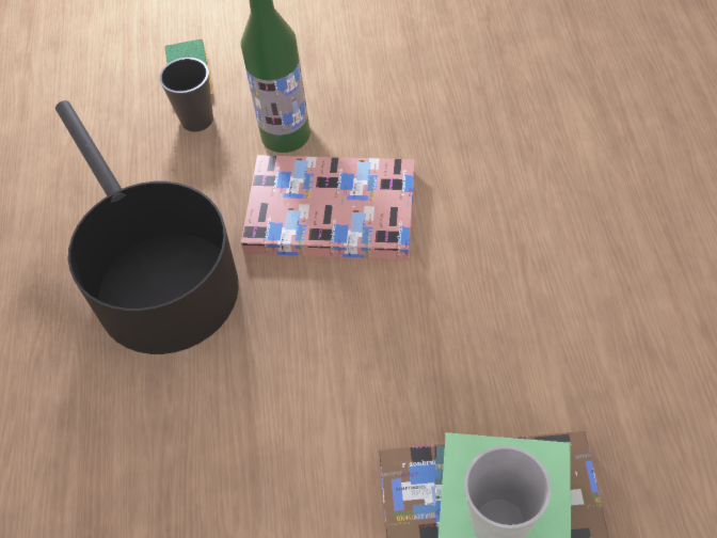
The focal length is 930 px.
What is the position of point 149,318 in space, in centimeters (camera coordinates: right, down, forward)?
(-25.4, 6.0, 113.5)

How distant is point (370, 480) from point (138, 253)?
467 mm

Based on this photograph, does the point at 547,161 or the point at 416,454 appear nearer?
the point at 416,454

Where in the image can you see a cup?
(191, 101)

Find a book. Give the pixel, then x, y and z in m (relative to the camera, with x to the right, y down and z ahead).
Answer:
(330, 207), at (-0.039, -0.086, 1.297)

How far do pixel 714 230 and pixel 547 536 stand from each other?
533 millimetres

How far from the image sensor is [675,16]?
1.51 m

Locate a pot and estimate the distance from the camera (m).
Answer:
[150,257], 1.296 m

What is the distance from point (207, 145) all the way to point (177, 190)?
19.7 cm

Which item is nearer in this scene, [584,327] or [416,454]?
[416,454]

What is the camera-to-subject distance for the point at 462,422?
113.5 cm

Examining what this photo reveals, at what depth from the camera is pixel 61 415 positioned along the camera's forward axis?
1172 millimetres

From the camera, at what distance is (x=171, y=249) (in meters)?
1.30

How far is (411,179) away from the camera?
1316 millimetres

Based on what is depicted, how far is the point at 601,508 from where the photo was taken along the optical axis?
103.5 cm

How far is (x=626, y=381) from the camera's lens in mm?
1151

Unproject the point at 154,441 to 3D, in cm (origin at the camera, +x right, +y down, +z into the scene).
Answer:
(-25.1, 21.2, 114.5)

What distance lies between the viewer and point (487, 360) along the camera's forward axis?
1180 millimetres

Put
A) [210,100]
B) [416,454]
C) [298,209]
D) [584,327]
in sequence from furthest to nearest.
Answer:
[210,100] > [298,209] > [584,327] > [416,454]

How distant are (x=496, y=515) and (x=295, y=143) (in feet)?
2.12
